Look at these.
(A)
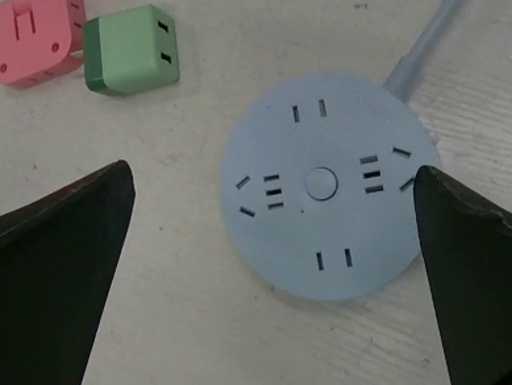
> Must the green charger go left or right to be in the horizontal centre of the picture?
Right.
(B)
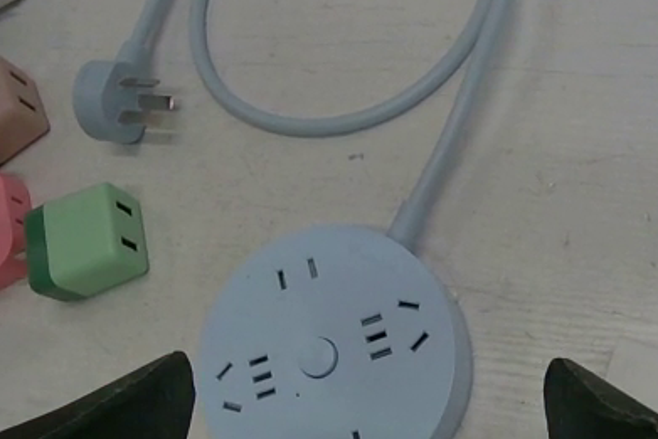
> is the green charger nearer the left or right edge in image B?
Left.
